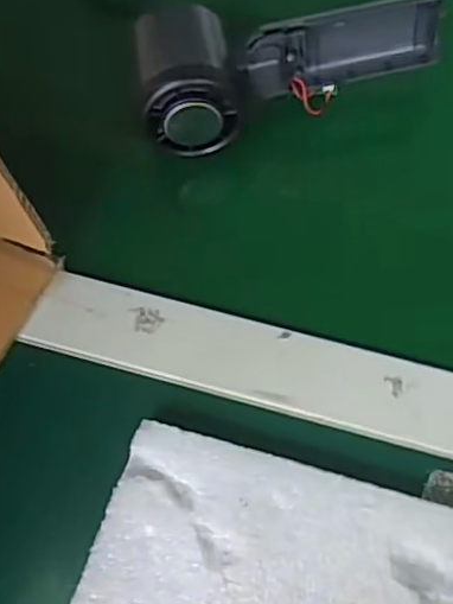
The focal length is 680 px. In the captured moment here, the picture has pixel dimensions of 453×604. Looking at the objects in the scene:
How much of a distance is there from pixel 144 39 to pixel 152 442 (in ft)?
0.671

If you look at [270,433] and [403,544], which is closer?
[403,544]

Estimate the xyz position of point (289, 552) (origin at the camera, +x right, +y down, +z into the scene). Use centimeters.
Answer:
(2.6, 10.4, 27.5)

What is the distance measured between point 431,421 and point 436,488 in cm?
3.1

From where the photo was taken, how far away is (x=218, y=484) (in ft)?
0.953

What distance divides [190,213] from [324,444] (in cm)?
17.4

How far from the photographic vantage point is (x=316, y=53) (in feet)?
1.261

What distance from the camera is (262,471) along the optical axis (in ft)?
0.957

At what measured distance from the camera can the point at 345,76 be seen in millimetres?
397

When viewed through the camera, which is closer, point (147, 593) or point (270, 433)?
point (147, 593)

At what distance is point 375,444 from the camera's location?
304 mm

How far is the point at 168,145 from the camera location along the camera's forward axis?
1.222ft

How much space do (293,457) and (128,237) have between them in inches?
6.62

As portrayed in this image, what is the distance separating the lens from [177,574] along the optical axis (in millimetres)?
276

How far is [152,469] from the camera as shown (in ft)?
0.975

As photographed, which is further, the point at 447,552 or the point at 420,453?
the point at 420,453

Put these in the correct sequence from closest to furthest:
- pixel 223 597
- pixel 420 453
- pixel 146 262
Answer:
pixel 223 597 < pixel 420 453 < pixel 146 262

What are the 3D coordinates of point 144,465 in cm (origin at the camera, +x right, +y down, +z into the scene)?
(-3.6, 7.2, 29.8)

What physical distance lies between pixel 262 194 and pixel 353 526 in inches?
8.63

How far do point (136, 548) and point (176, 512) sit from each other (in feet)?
0.072

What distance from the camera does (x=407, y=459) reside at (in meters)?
0.300

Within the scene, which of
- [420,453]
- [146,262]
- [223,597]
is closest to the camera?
[223,597]

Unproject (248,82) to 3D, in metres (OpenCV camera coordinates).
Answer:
(0.012, -0.112, 0.367)
